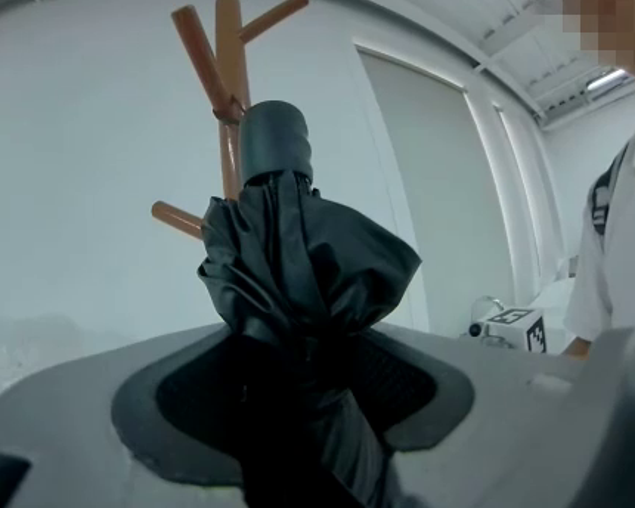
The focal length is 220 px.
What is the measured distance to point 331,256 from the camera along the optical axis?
0.318 feet

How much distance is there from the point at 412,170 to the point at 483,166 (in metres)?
1.039

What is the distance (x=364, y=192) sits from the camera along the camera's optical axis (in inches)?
30.24

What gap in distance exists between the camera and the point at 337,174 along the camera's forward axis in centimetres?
72.5

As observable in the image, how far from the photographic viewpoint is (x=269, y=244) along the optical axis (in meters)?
0.097

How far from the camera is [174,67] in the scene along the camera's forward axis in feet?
1.616

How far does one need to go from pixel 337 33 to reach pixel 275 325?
4.392ft

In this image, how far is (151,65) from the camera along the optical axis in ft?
1.496

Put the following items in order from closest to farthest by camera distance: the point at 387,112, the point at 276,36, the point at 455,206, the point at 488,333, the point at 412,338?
the point at 412,338
the point at 488,333
the point at 276,36
the point at 387,112
the point at 455,206

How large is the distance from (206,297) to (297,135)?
0.541 m

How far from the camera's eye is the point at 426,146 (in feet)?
3.879

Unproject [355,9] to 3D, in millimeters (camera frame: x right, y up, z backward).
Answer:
(286, 1499, -892)

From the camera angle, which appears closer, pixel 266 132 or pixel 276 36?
pixel 266 132

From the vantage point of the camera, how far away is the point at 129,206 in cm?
45.8

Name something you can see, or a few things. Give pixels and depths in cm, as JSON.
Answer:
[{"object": "stand", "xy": [223, 61], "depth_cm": 15.0}, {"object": "umbrella", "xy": [303, 284], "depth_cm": 9.5}]

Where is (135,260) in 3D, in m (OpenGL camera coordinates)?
(-0.458, -0.033, -0.465)

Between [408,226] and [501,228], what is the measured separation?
1391mm

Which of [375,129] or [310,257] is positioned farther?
[375,129]
